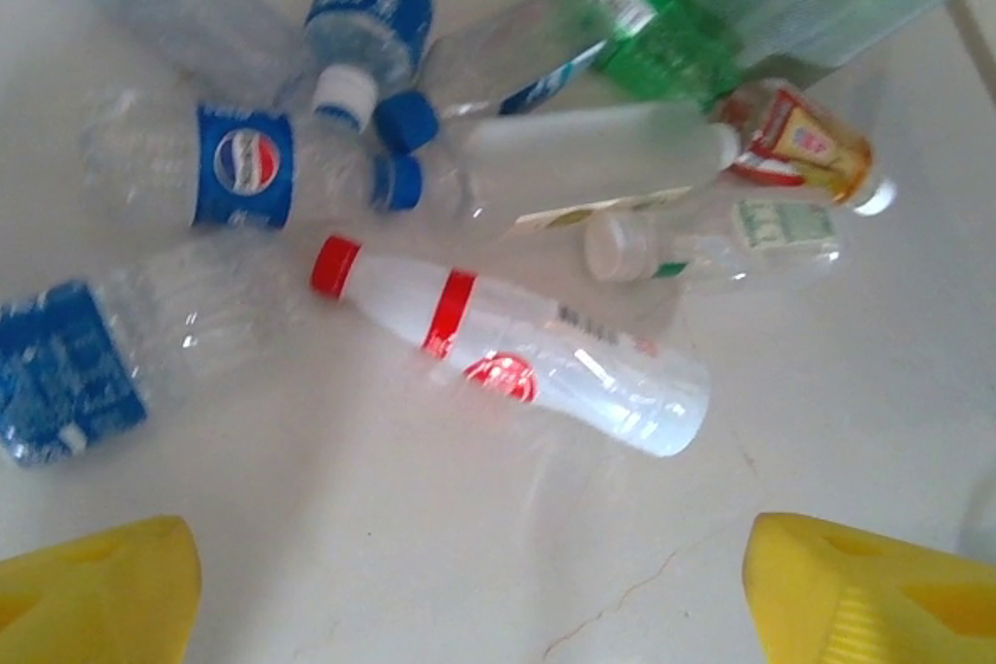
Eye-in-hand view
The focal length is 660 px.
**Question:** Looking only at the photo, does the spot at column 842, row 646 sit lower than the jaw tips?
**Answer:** Yes.

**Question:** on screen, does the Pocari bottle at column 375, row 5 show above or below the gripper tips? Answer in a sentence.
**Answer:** In the 2D image, the Pocari bottle at column 375, row 5 is above the gripper tips.

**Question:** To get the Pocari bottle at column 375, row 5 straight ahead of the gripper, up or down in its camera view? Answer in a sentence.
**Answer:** In my own camera frame, to point at the Pocari bottle at column 375, row 5 I have to go up.

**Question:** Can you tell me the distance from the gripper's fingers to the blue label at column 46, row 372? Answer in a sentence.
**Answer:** The gap between the jaw tips and the blue label at column 46, row 372 is about 7.9 in.

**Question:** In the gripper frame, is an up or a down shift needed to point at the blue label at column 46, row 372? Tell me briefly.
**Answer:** Shift down.

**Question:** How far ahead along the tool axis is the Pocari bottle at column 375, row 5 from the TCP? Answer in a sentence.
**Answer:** Ignoring sideways offset, the Pocari bottle at column 375, row 5 is ahead of the fingertips along the approach axis by 11.4 in.

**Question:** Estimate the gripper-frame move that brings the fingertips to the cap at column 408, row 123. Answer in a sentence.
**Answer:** To bring the fingertips to the cap at column 408, row 123, the gripper must move 1.2 in to the left, 0.3 in up and 11.0 in forward.

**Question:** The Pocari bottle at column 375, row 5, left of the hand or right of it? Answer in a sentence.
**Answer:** To grasp the Pocari bottle at column 375, row 5, the jaws have to slide left.

